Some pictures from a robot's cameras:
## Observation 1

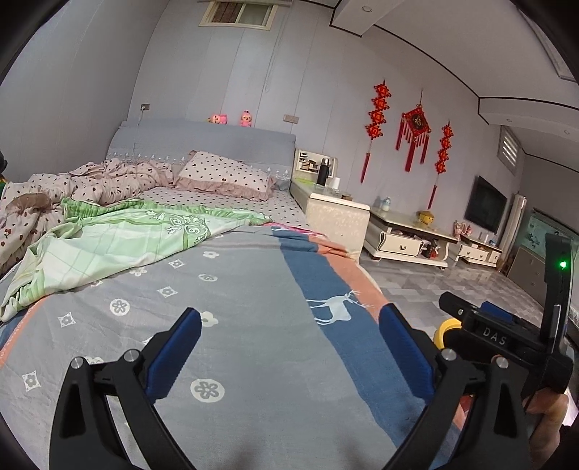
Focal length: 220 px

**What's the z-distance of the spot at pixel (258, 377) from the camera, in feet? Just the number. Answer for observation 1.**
0.9

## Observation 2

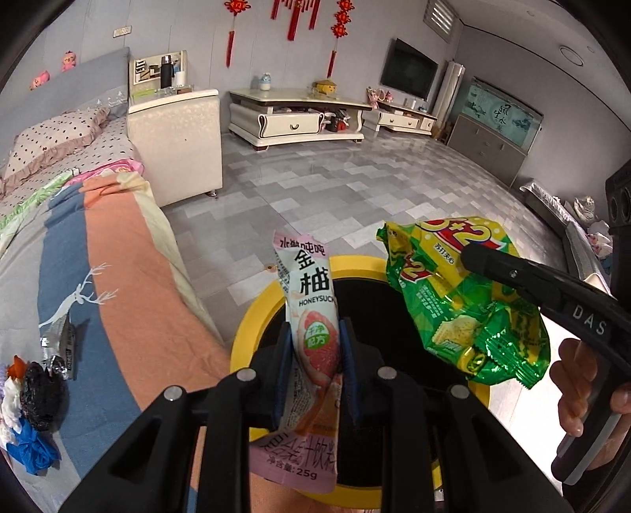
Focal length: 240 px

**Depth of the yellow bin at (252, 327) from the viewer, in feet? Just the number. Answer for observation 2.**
0.7

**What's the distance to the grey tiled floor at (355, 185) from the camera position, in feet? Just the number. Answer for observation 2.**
5.3

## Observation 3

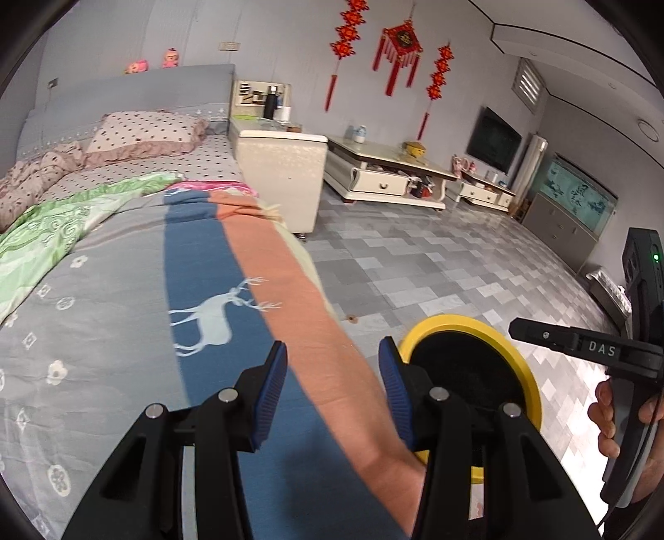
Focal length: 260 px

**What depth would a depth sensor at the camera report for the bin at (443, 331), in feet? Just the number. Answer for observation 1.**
1.3

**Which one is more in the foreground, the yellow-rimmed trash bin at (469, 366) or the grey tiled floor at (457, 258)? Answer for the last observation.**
yellow-rimmed trash bin

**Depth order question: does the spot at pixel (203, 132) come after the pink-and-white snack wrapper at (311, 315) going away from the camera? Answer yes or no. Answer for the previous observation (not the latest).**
yes

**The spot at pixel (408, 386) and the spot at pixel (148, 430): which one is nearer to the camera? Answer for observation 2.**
spot at pixel (148, 430)

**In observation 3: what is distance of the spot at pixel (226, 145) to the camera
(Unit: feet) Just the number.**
3.9

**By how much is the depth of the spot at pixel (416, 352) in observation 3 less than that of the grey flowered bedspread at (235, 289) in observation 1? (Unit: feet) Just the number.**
0.5

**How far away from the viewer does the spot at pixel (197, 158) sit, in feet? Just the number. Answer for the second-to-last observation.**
3.3

